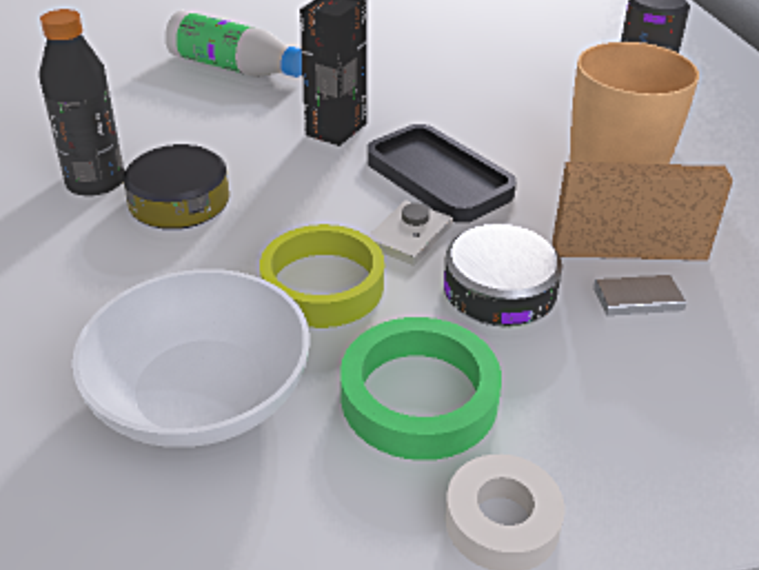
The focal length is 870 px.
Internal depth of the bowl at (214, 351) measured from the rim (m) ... 0.037
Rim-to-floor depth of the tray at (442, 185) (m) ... 0.009
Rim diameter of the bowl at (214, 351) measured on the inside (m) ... 0.139
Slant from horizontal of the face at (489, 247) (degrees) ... 0
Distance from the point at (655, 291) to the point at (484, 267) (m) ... 0.132
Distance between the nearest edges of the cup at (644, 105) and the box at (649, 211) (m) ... 0.035
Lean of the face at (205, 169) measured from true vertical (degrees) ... 89
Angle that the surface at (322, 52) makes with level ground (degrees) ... 90
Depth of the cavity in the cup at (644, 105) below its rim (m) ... 0.115
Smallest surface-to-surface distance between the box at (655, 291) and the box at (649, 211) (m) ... 0.029
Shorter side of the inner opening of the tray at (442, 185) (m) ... 0.062
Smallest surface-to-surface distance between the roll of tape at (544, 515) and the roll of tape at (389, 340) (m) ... 0.020
